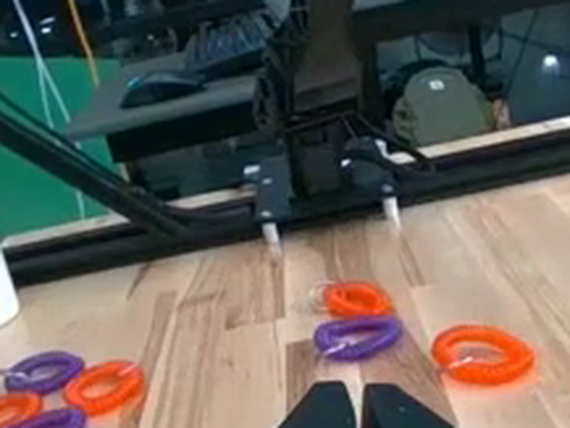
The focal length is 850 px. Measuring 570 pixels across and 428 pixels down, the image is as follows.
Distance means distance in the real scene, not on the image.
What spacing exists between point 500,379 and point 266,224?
1.078 feet

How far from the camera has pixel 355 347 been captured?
1.687ft

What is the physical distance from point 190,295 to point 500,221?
249 mm

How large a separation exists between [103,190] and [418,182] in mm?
280

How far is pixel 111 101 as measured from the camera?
1166mm

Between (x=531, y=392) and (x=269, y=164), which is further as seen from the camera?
(x=269, y=164)

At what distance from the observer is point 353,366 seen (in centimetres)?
49.9

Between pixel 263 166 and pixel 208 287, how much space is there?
195 mm

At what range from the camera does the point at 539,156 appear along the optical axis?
0.767 meters

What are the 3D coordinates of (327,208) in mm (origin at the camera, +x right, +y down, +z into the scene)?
(36, -3, 746)

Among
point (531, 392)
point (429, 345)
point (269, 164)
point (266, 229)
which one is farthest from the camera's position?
point (269, 164)

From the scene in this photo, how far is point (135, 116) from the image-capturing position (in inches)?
41.33

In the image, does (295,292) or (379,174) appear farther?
(379,174)

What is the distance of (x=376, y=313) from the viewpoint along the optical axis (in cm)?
55.0

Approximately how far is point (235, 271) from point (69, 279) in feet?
0.567

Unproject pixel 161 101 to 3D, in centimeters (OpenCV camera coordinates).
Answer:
(-15.6, -14.0, 109.0)

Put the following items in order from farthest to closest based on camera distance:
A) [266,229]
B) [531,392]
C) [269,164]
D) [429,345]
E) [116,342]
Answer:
[269,164]
[266,229]
[116,342]
[429,345]
[531,392]

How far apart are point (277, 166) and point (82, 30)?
2.873 meters

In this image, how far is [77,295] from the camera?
2.371 feet

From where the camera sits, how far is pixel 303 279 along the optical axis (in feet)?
2.130

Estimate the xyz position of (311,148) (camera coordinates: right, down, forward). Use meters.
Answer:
(0.022, -0.055, 0.746)

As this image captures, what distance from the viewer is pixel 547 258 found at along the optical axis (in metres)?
0.585
